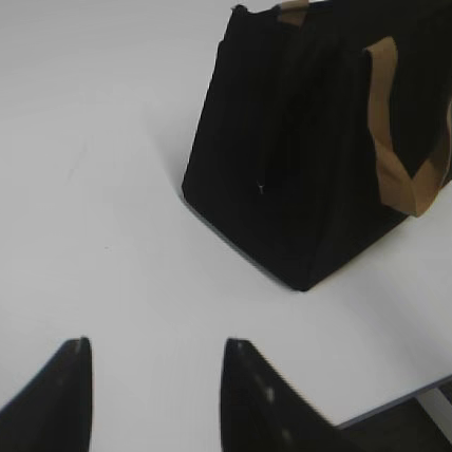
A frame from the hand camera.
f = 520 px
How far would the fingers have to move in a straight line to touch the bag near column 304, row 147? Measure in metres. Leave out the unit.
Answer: 0.28
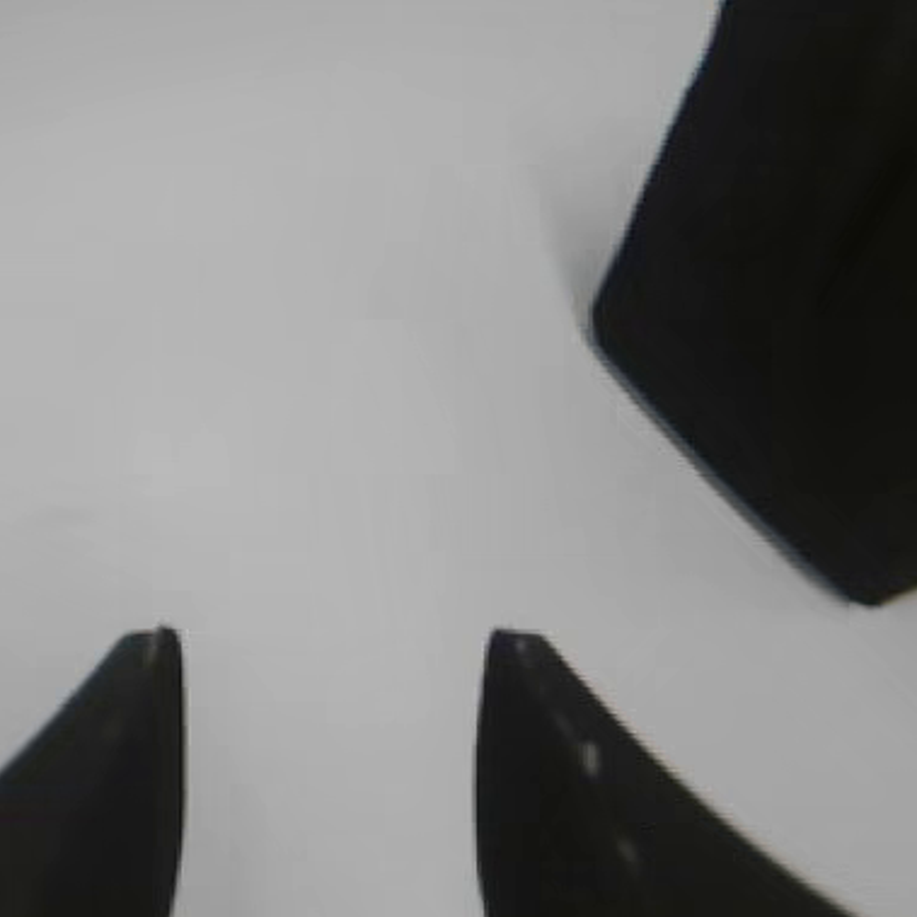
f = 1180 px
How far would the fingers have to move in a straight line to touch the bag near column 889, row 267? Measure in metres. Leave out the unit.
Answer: 0.30
